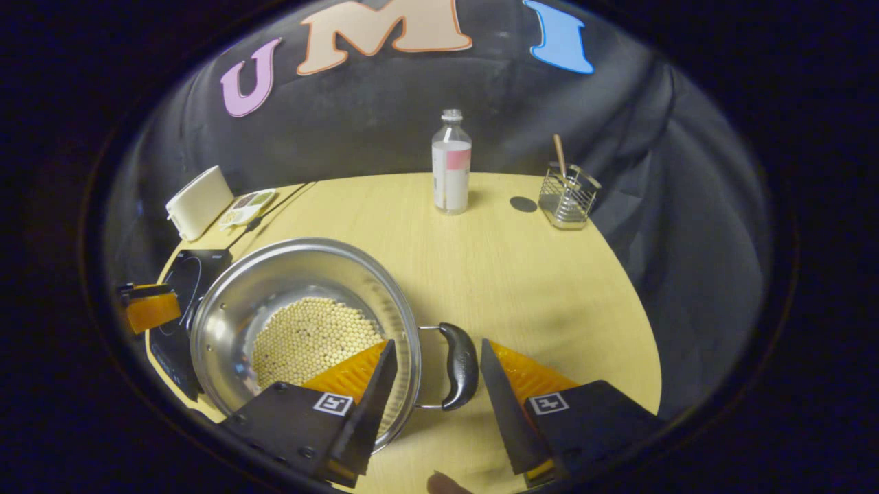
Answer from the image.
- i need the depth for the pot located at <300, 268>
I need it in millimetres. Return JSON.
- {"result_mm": 222}
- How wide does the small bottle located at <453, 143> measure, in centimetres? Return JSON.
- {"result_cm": 5.6}
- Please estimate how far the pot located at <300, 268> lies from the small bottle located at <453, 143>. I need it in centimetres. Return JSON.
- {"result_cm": 27.7}
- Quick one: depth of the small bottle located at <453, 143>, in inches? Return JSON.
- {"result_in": 10.9}
